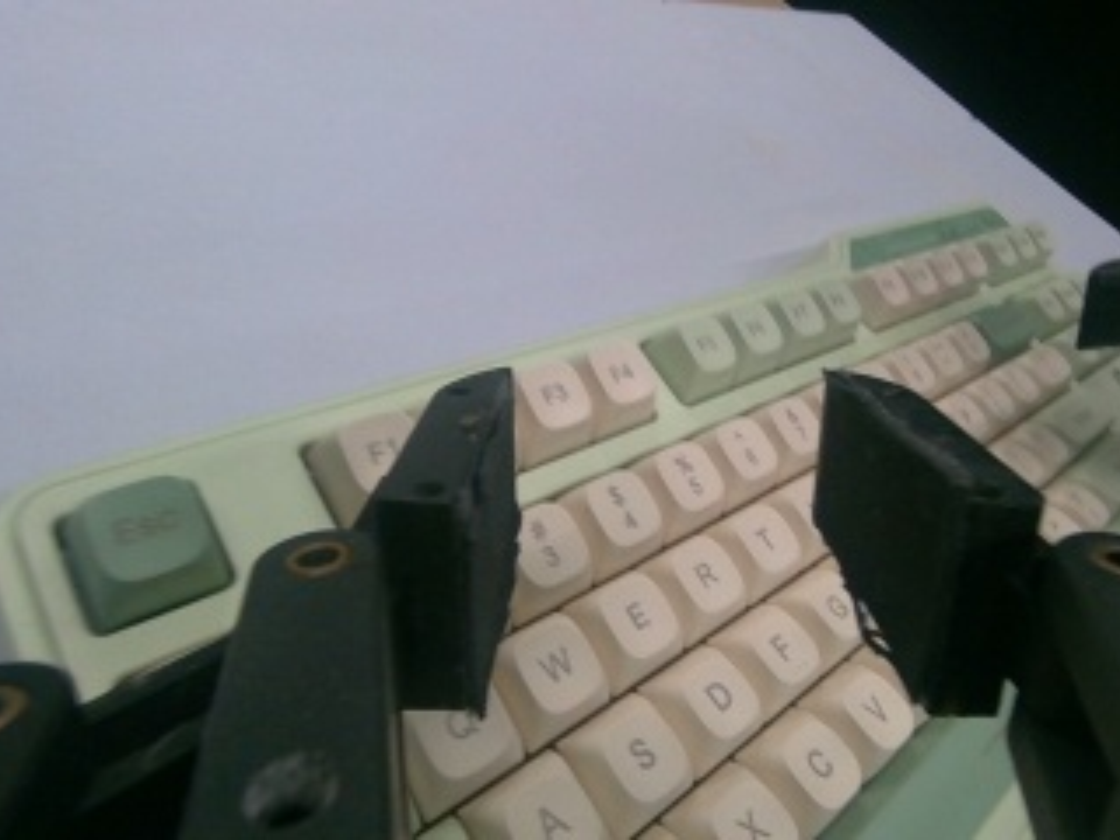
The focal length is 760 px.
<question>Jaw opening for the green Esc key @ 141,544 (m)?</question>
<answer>0.02</answer>
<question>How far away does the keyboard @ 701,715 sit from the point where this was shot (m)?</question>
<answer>0.13</answer>
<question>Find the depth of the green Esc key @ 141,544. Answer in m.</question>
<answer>0.11</answer>
